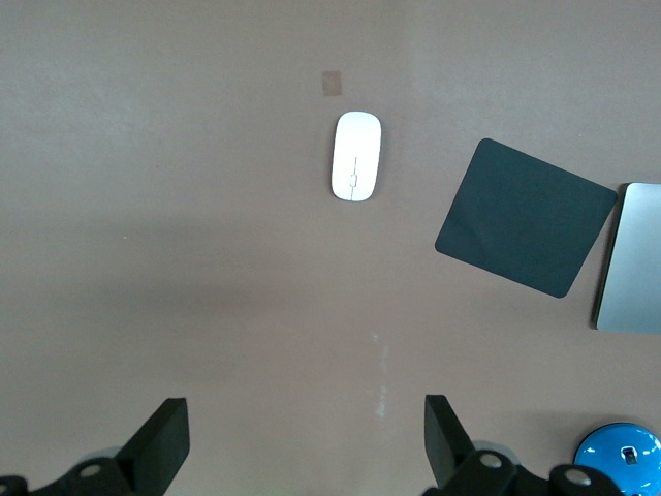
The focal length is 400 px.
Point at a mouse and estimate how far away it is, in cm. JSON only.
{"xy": [356, 156], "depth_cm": 50.7}
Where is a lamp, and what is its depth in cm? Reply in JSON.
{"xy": [621, 456], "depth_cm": 59.7}
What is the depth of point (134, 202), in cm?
53.5
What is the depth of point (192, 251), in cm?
55.1
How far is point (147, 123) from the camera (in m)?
0.51
